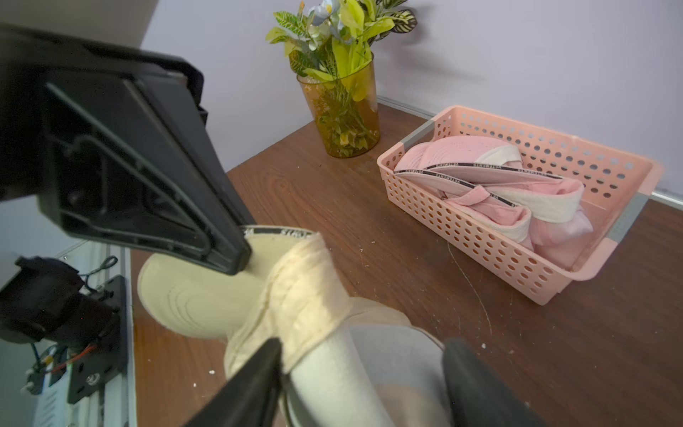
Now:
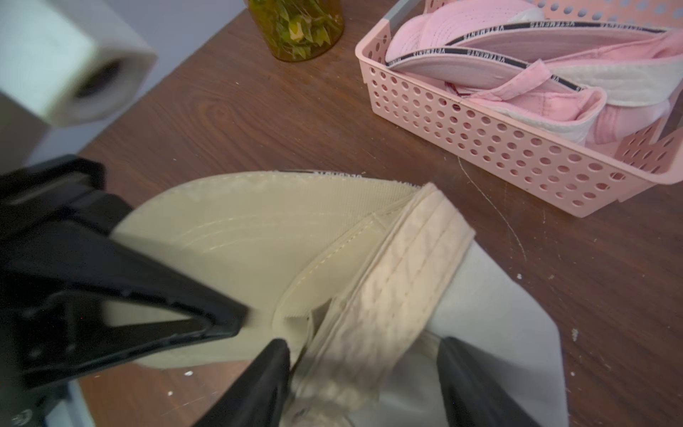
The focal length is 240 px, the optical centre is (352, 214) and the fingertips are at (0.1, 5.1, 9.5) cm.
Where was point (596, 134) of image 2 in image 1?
[541, 238]
